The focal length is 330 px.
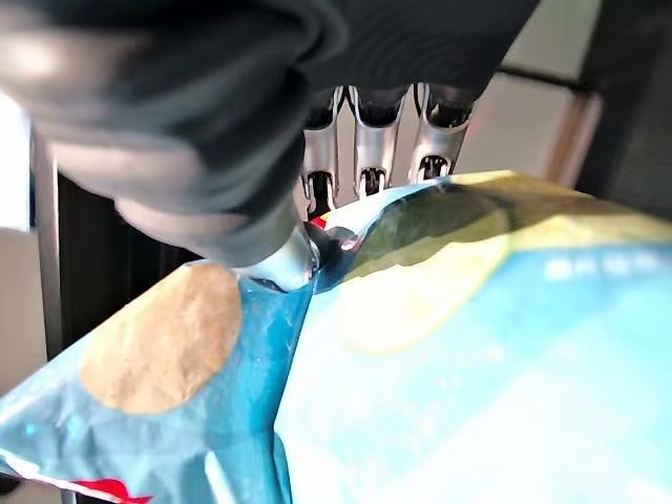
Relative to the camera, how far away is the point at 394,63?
6.7 centimetres

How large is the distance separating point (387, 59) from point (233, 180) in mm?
39

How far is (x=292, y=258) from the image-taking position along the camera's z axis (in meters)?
0.100

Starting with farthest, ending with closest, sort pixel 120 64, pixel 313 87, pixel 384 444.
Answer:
1. pixel 384 444
2. pixel 313 87
3. pixel 120 64

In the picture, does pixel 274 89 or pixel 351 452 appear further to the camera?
pixel 351 452

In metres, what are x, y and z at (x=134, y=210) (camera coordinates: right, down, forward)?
(-0.041, -0.013, 0.074)

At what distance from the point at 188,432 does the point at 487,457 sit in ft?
0.265

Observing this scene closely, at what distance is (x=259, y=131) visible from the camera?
58 millimetres

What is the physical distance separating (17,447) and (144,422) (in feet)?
0.134

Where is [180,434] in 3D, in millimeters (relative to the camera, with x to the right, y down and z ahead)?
(-41, 49, 98)

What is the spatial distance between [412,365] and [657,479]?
53 millimetres

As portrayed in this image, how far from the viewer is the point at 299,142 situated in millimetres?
70

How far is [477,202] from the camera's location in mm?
109

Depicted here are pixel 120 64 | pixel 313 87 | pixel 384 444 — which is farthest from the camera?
pixel 384 444

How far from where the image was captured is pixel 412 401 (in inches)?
3.49

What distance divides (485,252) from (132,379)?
0.377ft

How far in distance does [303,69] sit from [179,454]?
0.348ft

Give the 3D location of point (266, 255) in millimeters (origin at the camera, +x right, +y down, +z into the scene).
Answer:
(-15, -3, 92)

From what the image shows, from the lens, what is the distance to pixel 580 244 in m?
0.088

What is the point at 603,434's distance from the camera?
71mm

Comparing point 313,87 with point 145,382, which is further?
point 145,382

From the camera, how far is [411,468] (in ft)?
0.283

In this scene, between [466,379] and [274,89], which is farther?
[466,379]
